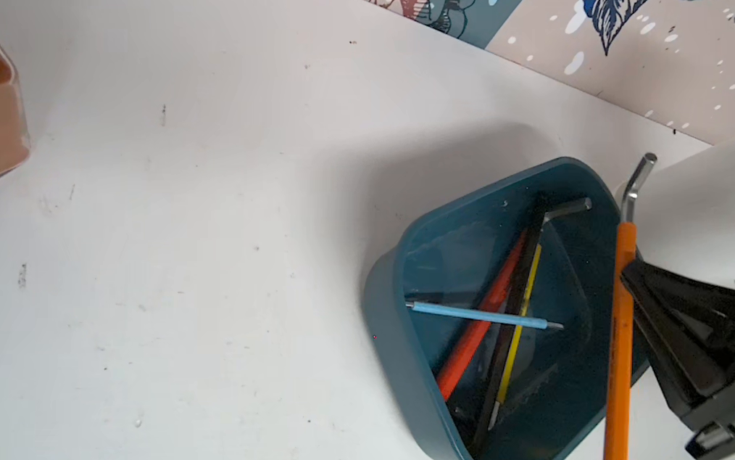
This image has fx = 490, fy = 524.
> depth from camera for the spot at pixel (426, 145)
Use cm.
about 42cm
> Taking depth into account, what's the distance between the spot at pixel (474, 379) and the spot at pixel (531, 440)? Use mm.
about 54mm
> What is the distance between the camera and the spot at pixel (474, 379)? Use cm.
about 36cm
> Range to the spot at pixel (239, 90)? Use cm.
about 34cm
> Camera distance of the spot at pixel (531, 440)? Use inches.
about 13in
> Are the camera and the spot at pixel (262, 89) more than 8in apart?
yes
